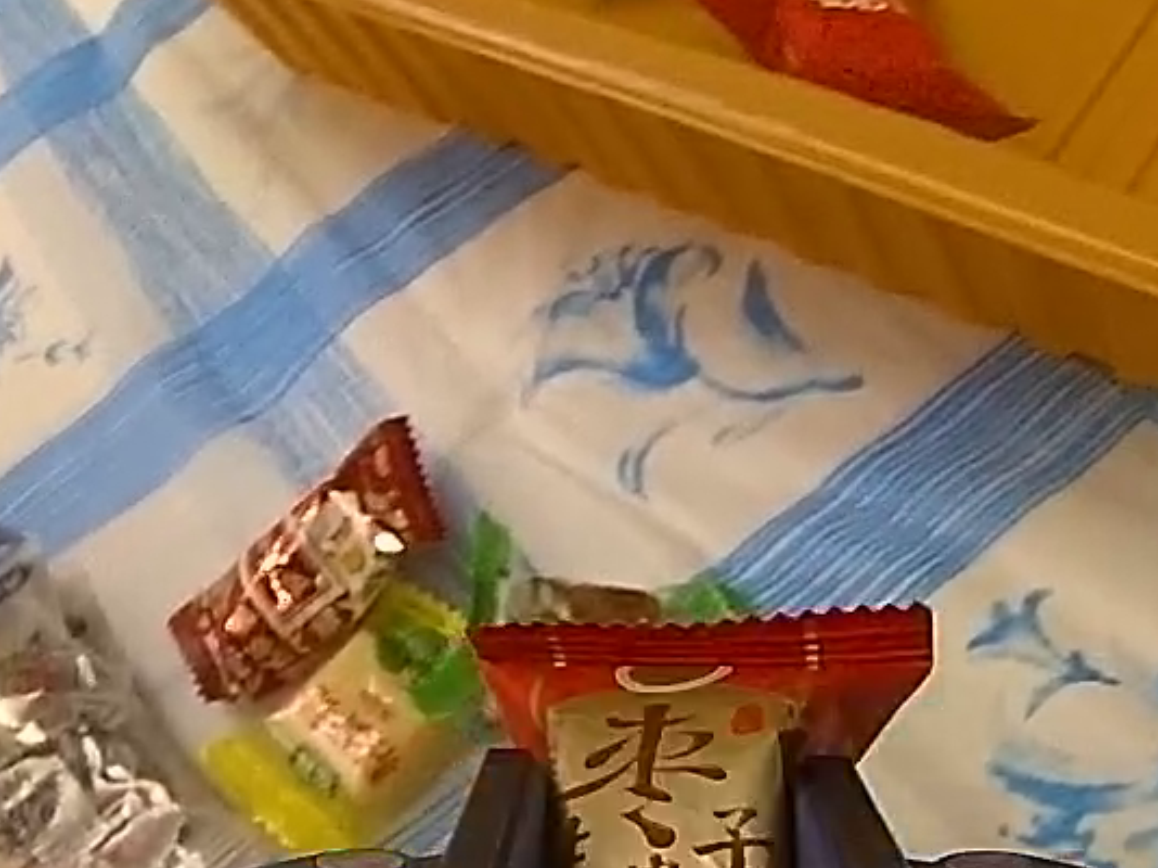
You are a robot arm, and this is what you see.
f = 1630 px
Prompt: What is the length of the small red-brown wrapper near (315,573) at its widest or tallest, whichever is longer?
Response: 0.051 m.

